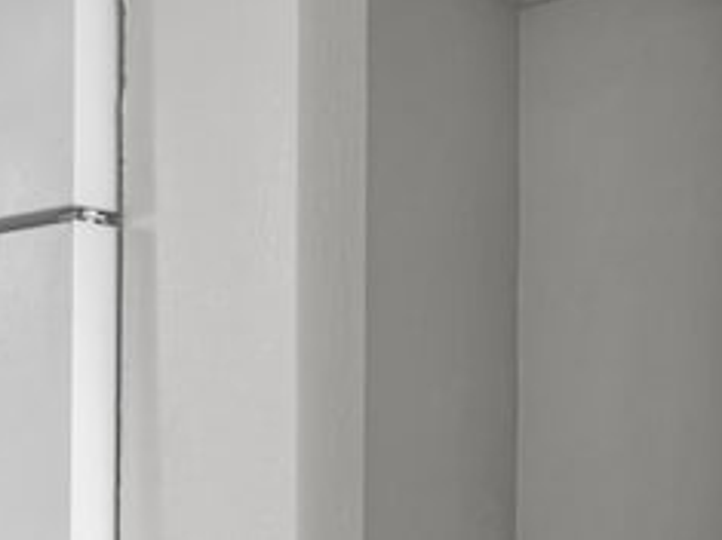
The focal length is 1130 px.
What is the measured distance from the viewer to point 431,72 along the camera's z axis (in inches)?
75.3

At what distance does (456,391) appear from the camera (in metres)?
1.93

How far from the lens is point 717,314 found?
1.89 m

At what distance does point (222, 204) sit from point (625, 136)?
829 mm

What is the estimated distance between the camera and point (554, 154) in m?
2.08

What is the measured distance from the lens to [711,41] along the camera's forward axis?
1.92 metres

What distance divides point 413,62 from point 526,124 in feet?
1.10

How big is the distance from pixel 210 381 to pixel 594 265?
83 cm

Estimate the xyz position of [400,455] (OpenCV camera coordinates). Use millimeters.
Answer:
(62, 300, 1807)

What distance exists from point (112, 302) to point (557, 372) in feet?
2.81

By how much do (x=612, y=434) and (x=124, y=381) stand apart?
2.88 ft

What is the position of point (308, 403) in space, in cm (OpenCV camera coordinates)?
(-7, 17, 139)

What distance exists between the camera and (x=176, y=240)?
4.97 ft

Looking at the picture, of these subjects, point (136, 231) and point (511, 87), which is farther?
point (511, 87)

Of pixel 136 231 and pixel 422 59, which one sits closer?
pixel 136 231

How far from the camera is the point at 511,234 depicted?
2.09 metres

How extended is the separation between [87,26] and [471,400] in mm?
899

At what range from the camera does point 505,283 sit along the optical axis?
6.77 ft

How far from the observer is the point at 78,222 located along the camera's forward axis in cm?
152

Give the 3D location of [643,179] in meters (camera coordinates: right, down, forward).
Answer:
(0.47, -0.15, 1.98)
